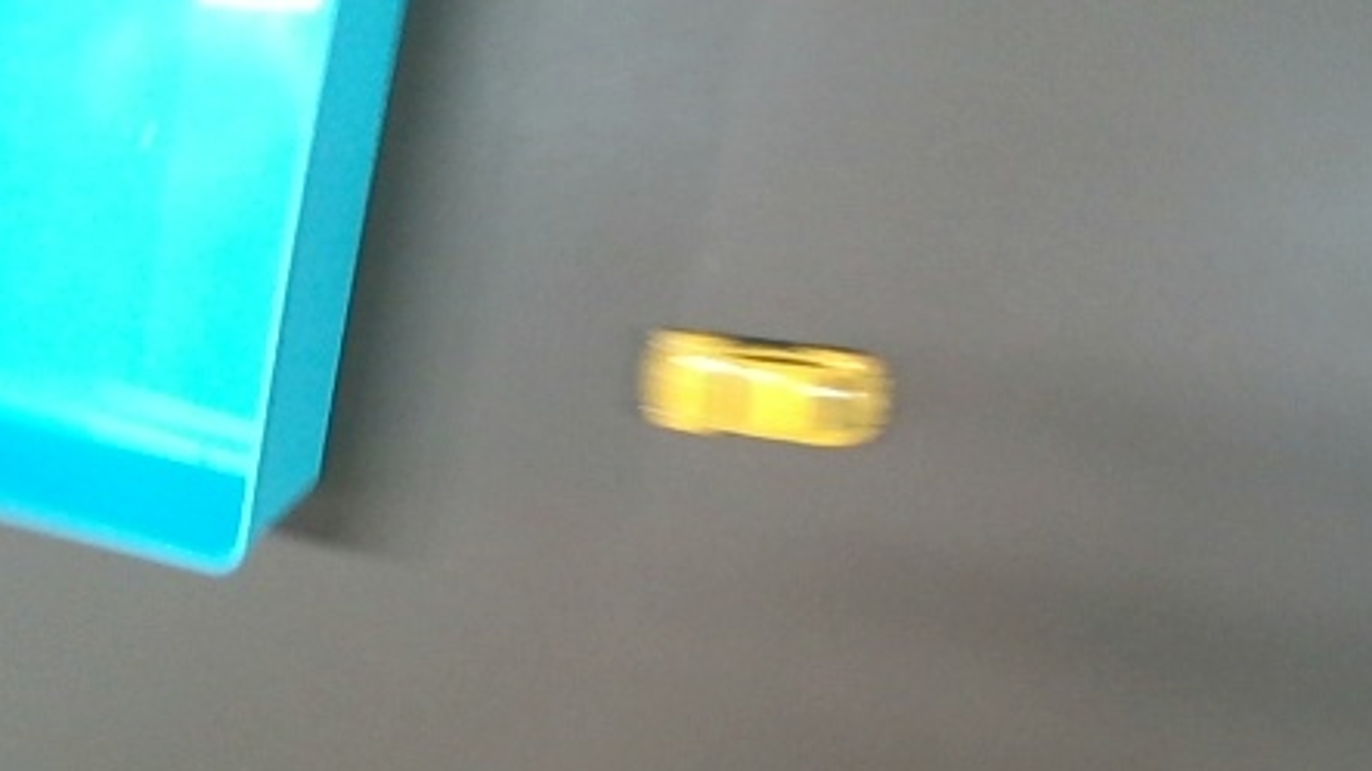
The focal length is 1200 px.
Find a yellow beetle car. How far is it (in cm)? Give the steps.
Pixel: (704, 382)
Endpoints: (639, 375), (891, 406)
Size in pixels = √((891 - 639)² + (406 - 375)²) = 254 px
True size ≈ 12.4 cm
Depth = focal length · true size / size in pixels = 1200 · 12.4 / 254 = 58.6 cm
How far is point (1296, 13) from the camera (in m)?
0.543
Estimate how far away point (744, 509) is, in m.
0.602
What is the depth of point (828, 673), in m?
0.619
